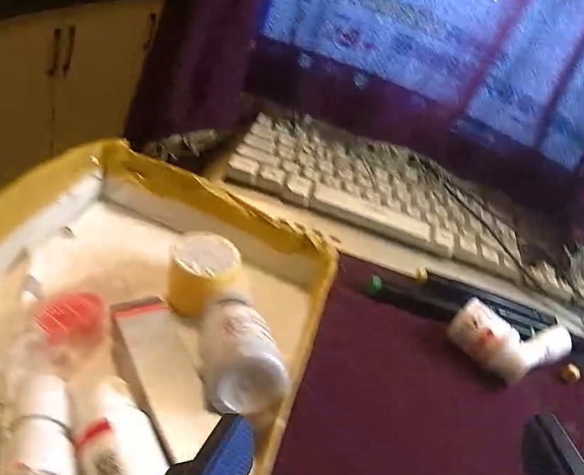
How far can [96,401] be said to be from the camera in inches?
5.91

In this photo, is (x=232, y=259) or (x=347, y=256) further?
(x=347, y=256)

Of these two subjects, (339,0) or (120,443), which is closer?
(120,443)

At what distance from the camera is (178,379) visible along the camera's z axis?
0.176m

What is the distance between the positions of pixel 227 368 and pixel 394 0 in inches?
14.06

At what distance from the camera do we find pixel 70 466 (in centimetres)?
12.8

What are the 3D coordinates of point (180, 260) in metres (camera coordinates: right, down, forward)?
(-0.061, 0.011, 0.232)

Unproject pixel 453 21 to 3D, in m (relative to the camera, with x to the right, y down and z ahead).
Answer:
(0.136, -0.206, 0.350)

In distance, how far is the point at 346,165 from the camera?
1.308 ft

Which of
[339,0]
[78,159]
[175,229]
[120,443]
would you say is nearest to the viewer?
[120,443]

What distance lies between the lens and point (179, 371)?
179mm

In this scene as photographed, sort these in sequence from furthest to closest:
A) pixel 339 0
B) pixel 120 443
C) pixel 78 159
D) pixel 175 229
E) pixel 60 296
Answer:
pixel 339 0 > pixel 175 229 > pixel 78 159 > pixel 60 296 > pixel 120 443

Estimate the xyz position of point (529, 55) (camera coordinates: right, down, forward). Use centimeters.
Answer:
(20.6, -17.7, 33.6)

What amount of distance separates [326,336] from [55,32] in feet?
3.531

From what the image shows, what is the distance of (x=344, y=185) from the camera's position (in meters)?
0.374

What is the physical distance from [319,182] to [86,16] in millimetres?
1020

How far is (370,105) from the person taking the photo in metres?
0.393

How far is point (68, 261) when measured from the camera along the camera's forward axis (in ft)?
0.809

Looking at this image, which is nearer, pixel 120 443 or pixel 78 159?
pixel 120 443

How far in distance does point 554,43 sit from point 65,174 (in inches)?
15.93

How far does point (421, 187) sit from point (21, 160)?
104.4 cm

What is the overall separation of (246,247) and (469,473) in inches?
7.74

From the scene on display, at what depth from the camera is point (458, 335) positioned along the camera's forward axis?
276mm
